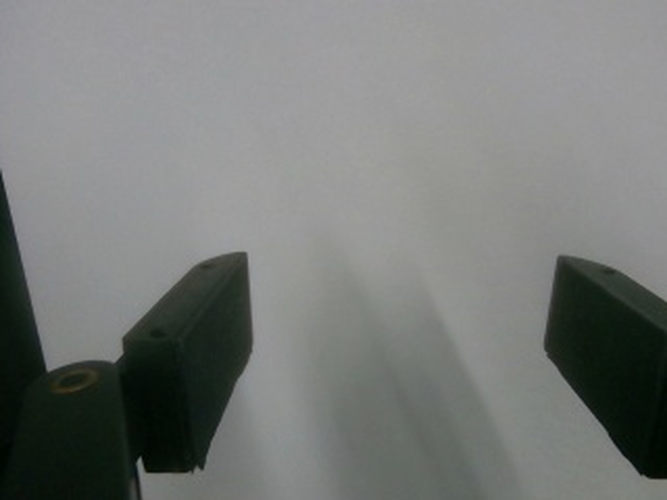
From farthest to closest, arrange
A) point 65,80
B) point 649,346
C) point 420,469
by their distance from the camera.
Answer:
point 65,80
point 420,469
point 649,346

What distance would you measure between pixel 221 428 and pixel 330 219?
0.071 m

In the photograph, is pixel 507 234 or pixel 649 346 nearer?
pixel 649 346

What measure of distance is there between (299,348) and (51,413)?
81 millimetres

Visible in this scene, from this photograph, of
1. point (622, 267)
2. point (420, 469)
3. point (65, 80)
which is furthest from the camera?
point (65, 80)

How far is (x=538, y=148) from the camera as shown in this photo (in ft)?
0.527

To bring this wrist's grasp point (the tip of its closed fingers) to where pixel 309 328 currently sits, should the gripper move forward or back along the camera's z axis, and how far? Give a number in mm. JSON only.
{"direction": "forward", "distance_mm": 28}

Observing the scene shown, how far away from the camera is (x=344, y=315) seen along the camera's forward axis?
141 mm

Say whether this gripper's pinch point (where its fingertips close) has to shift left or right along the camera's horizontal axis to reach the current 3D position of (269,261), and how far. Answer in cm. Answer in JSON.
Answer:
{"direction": "left", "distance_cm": 3.5}

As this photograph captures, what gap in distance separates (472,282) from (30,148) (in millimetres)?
155

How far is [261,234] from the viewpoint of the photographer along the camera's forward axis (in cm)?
14.9

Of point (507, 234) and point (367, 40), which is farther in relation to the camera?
point (367, 40)

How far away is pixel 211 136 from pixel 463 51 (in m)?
0.102

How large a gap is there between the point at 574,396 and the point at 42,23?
22.7 centimetres

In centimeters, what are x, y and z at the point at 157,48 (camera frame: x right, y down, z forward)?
(-6.5, -7.5, 17.2)

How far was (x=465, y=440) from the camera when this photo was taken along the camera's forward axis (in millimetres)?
129

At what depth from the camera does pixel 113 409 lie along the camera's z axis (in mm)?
62

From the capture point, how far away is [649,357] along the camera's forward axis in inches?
2.72

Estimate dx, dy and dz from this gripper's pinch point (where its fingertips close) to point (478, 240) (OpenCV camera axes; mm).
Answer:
(34, -12, 37)

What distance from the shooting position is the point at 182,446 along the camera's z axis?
7.1cm

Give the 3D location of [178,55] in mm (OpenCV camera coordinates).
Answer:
(-57, -73, 171)

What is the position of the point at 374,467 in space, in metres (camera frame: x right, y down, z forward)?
(0.012, 0.061, 0.127)

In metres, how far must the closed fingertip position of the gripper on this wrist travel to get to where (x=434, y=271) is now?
0.038

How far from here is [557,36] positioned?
0.177 meters

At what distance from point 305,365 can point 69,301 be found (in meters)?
0.074

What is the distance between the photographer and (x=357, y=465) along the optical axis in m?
0.127

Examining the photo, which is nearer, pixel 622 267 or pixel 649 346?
pixel 649 346
